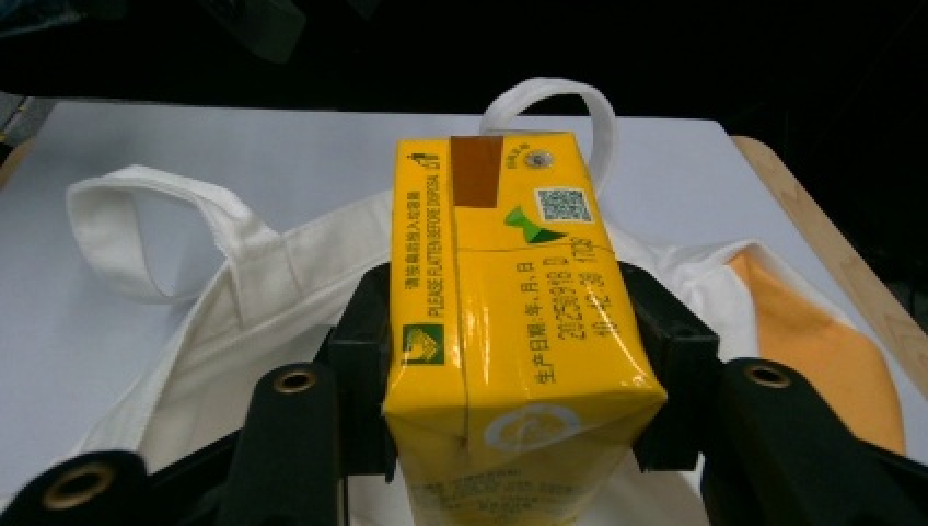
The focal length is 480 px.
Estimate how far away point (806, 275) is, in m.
0.309
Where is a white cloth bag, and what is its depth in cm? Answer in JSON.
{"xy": [274, 294], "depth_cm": 16.9}
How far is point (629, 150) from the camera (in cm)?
36.9
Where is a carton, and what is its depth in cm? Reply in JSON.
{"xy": [526, 395], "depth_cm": 6.5}
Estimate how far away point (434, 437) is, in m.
0.069
